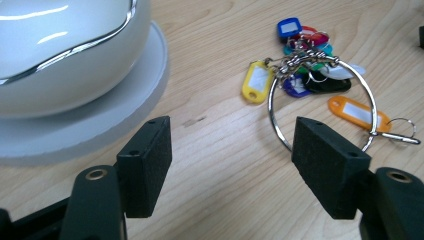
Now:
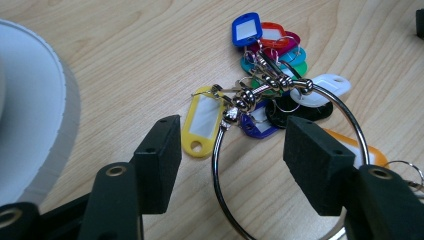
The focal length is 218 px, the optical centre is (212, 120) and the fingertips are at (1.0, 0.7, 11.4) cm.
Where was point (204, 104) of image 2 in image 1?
[257, 71]
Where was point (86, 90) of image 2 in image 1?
[173, 54]
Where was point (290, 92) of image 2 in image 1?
[320, 69]
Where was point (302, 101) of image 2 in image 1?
[329, 74]
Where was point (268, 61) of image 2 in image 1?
[307, 44]
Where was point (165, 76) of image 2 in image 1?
[228, 52]
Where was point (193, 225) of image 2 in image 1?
[250, 142]
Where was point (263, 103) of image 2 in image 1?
[300, 76]
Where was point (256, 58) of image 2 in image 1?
[297, 44]
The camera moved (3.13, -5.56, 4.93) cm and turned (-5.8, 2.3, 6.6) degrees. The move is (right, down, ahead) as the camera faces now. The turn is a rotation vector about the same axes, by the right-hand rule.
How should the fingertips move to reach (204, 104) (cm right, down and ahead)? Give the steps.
In image 1: (257, 71)
Lens distortion: small
With the camera's turn undone = (257, 71) rotated by (5.8, -2.3, -6.6) degrees = (242, 43)
Parallax in y = 43 - 104 = -61 px
Pixels from centre = 43 - 120 = -77 px
Depth = (focal length * move down - pixels from centre * move ahead) / parallax = (218 * (-5.56) - (-77) * 4.93) / (-61) = (-1212.08 - (-379.61)) / (-61) = -832.47 / (-61) = 13.6 cm
Right of the camera = (x - centre x) * depth / focal length = (204 - 212) * 13.6 / 218 = -0.5 cm
Down from the camera = (y - centre y) * depth / focal length = (104 - 120) * 13.6 / 218 = -1.0 cm
From the fingertips = (right, down, depth) - fingertips = (-0.5, -1.0, 13.6) - (1.0, 0.7, 11.4) = (-1.5, -1.7, 2.2) cm
If I closed now, would that point be between the fingertips? no
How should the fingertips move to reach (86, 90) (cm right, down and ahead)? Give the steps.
In image 1: (173, 54)
Lens distortion: small
With the camera's turn undone = (173, 54) rotated by (5.8, -2.3, -6.6) degrees = (153, 34)
Parallax in x = 153 - 86 = 67 px
Pixels from centre = 153 - 212 = -59 px
Depth = (focal length * move right - pixels from centre * move ahead) / parallax = (218 * 3.13 - (-59) * 4.93) / 67 = (682.34 - (-290.87)) / 67 = 973.21 / 67 = 14.5 cm
Right of the camera = (x - centre x) * depth / focal length = (86 - 212) * 14.5 / 218 = -8.4 cm
Down from the camera = (y - centre y) * depth / focal length = (90 - 120) * 14.5 / 218 = -2.0 cm
From the fingertips = (right, down, depth) - fingertips = (-8.4, -2.0, 14.5) - (1.0, 0.7, 11.4) = (-9.4, -2.7, 3.1) cm
If I closed now, would that point be between the fingertips? no
